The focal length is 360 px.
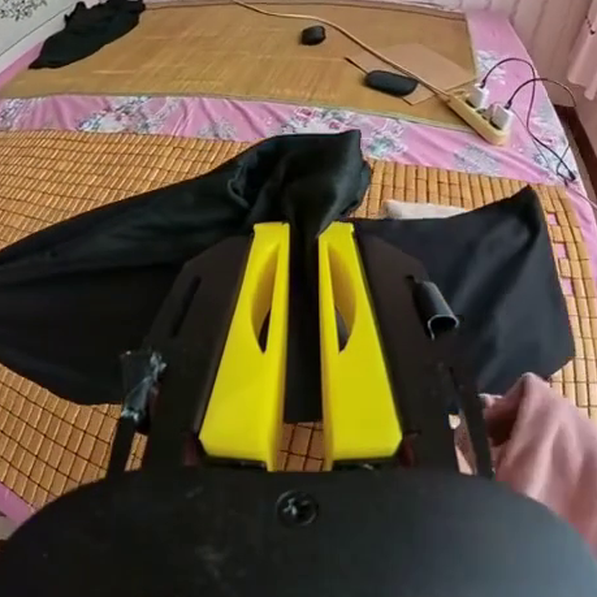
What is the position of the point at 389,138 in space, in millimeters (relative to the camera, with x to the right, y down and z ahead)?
(217, -369, 784)

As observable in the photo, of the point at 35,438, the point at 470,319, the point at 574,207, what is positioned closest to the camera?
the point at 470,319

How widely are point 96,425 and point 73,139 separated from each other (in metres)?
0.806

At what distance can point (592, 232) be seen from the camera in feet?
1.956

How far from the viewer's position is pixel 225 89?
922 mm

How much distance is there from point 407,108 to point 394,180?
0.913ft

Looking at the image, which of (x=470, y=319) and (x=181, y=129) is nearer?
(x=470, y=319)

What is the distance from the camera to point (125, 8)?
4.157ft

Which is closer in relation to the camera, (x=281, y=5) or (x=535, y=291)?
(x=535, y=291)

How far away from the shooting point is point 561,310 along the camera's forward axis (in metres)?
0.387

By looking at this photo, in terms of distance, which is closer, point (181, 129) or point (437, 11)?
point (181, 129)

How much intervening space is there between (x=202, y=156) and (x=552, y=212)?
0.779 metres

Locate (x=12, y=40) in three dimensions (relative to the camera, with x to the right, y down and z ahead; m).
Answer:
(-1.366, -1.115, 1.096)

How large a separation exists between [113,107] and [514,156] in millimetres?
1135

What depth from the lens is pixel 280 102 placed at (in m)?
0.875

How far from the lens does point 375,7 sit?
3.914 ft

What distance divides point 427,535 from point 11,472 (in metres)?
0.706

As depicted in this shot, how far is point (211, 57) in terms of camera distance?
102.6cm

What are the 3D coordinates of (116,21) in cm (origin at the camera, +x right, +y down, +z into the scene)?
(-85.6, -121.9, 122.2)

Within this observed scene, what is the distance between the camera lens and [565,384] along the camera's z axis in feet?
1.538

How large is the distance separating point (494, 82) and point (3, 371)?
143.6cm

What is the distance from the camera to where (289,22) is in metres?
1.130

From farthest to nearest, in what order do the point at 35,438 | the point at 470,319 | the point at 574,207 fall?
the point at 574,207 > the point at 35,438 > the point at 470,319
